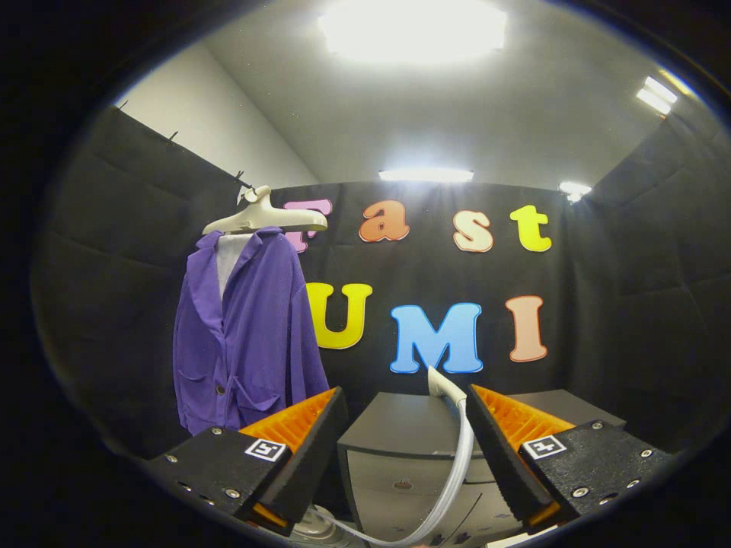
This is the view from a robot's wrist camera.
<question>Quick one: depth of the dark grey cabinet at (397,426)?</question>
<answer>38.5 cm</answer>
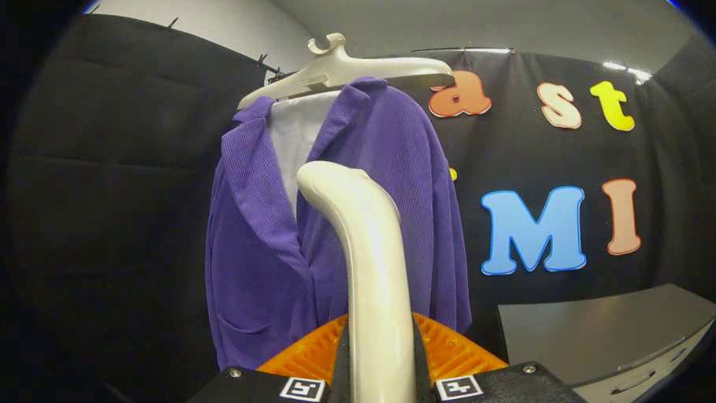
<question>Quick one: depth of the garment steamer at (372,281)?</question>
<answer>11.6 cm</answer>
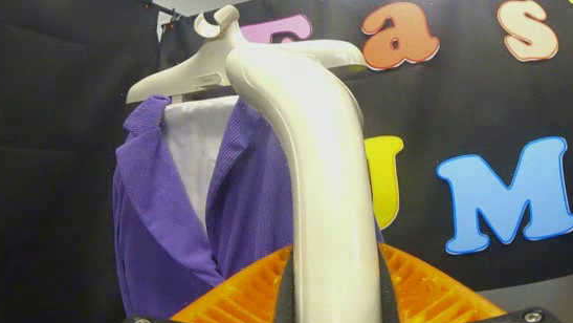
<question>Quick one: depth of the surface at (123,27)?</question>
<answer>107.8 cm</answer>
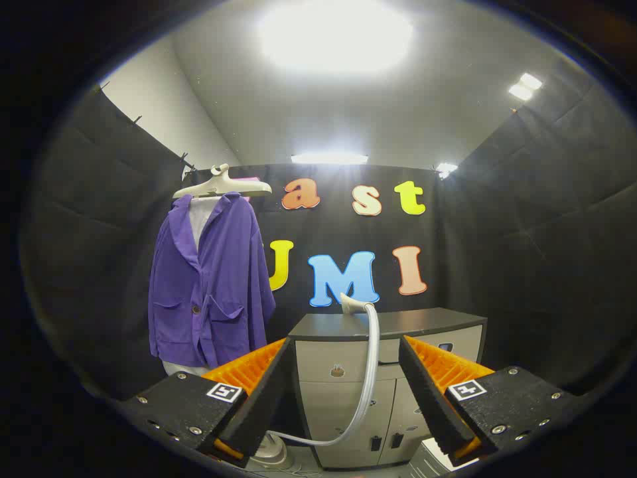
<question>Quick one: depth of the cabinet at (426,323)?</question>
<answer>50.5 cm</answer>
